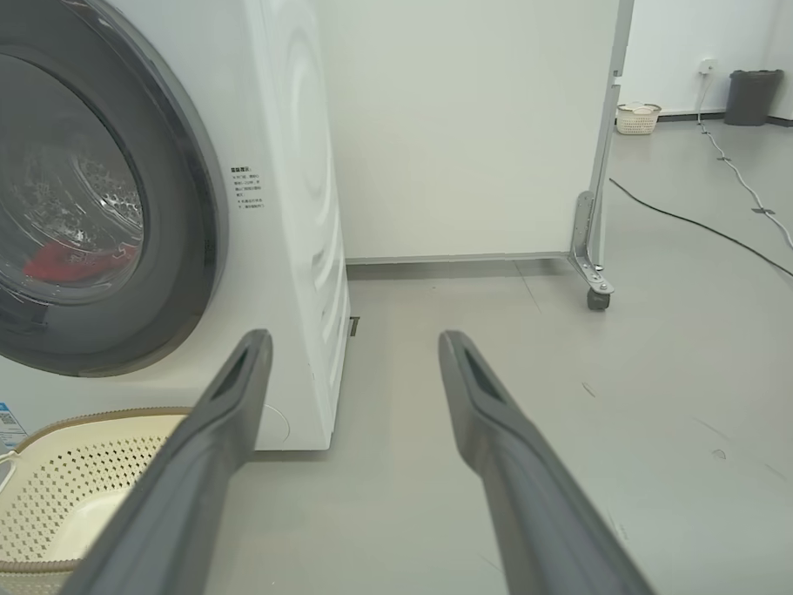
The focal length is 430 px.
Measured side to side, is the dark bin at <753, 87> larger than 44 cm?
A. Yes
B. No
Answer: B
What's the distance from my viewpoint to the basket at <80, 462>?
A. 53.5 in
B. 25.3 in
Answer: B
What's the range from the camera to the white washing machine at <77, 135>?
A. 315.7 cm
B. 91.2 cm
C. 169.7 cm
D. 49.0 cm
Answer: D
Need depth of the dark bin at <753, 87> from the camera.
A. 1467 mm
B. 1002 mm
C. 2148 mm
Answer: C
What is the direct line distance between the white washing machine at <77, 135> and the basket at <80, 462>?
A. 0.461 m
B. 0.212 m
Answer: A
